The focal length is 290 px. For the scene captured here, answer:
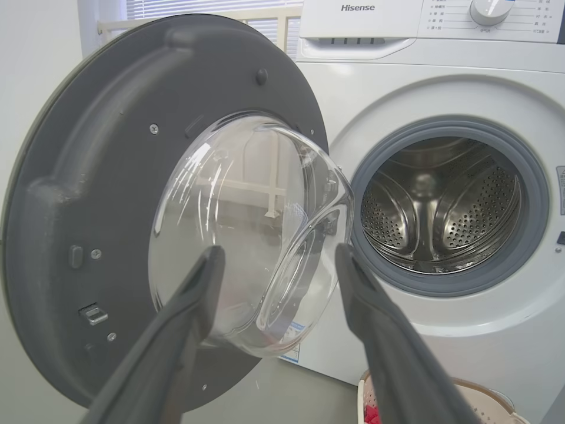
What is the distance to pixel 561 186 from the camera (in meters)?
0.439

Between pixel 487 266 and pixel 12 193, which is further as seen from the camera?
pixel 487 266

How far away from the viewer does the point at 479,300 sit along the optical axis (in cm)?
53.4

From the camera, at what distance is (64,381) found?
0.193 meters

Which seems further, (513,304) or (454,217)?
(454,217)

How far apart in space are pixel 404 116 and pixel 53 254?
1.666 ft

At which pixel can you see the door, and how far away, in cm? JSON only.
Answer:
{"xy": [96, 206], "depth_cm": 19.0}

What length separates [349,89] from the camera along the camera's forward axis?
49.2 cm

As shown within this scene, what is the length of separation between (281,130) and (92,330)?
0.762 ft

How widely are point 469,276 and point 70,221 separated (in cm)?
61.3

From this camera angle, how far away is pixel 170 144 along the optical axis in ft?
0.744

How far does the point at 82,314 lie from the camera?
7.66 inches

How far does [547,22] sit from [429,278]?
0.455m

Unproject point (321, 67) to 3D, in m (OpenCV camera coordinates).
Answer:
(0.070, -0.255, 0.499)

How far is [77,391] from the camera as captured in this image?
200 millimetres

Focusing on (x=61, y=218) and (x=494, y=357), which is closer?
(x=61, y=218)

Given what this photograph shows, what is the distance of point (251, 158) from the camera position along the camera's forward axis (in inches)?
10.53

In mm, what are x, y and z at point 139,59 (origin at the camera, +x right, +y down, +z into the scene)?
(-106, -113, 206)
